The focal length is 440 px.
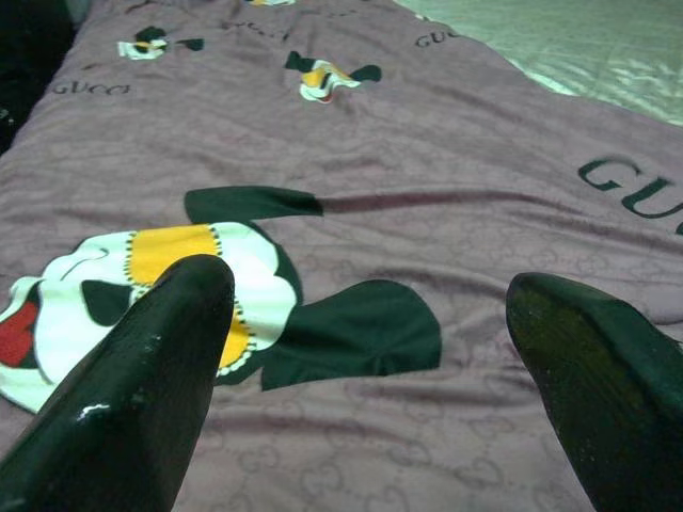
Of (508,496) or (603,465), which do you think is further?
(508,496)

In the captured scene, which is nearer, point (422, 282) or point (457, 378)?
point (457, 378)

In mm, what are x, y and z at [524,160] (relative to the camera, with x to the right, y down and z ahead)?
(161, -84, 385)

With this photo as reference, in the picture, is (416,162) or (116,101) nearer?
(416,162)

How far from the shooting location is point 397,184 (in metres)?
0.36

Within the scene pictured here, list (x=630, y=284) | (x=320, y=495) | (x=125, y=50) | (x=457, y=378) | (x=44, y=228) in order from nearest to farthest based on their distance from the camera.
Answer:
(x=320, y=495) < (x=457, y=378) < (x=630, y=284) < (x=44, y=228) < (x=125, y=50)

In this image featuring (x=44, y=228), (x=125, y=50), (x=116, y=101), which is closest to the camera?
(x=44, y=228)

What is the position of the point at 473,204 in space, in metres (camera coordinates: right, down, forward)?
(0.103, -0.040, 0.342)

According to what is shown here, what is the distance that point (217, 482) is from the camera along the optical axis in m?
0.17

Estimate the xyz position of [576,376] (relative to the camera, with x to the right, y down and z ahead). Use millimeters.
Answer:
(40, 21, 75)

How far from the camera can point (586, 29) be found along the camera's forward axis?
793mm

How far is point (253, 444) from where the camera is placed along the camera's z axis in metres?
0.18

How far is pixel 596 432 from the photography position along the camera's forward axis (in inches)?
2.76

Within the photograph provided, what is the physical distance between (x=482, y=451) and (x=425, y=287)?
10.2cm

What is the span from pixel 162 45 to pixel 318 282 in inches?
23.09

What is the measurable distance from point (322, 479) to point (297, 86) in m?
0.48

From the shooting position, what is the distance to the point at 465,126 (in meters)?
0.43

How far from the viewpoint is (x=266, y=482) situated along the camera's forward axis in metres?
0.17

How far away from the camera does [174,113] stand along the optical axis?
492 millimetres

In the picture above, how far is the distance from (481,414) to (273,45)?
2.049 ft

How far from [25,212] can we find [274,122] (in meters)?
0.24

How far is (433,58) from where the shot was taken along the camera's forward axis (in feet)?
1.95
